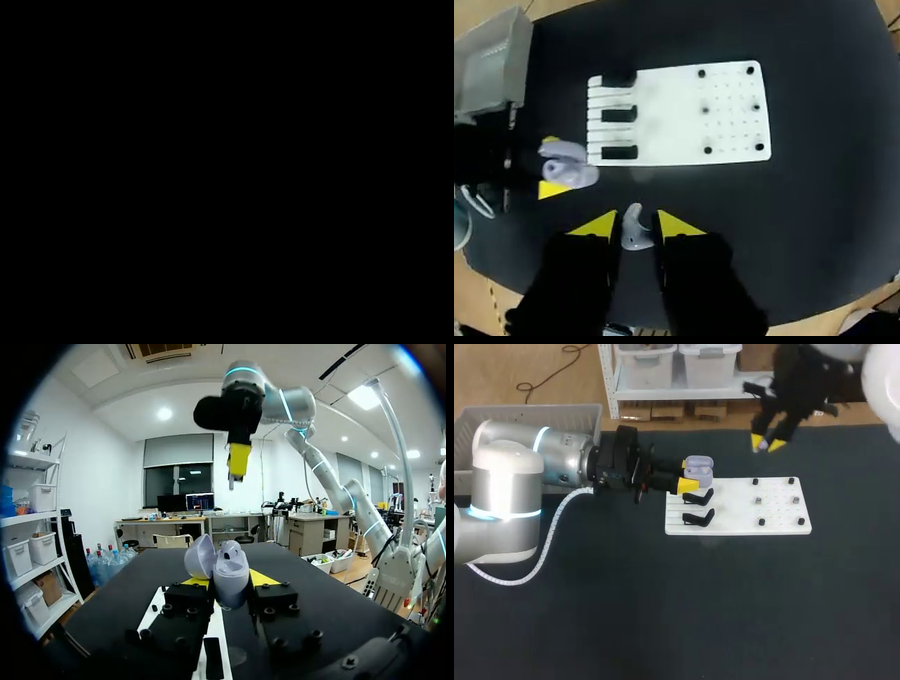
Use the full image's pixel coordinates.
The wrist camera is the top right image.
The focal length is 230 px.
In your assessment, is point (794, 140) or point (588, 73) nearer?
point (794, 140)

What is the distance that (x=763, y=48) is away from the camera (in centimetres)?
33.4

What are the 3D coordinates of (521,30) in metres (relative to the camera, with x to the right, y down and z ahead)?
(-0.331, -0.287, 0.349)

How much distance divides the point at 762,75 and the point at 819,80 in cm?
10.9

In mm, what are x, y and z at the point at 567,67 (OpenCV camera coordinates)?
(-210, -191, 381)

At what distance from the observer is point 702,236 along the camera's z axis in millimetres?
95

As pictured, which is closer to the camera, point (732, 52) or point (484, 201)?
point (732, 52)

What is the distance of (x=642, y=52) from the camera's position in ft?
1.185

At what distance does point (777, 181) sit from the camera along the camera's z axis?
0.342 metres

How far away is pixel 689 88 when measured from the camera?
1.144 feet

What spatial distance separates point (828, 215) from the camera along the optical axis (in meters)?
0.331

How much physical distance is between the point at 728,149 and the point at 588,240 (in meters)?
0.292

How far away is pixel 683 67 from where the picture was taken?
34.8cm

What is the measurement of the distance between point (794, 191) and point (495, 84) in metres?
0.676

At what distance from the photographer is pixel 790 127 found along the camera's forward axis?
0.335 metres

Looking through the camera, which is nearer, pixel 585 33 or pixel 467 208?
pixel 585 33

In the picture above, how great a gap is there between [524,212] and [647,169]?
0.282 metres
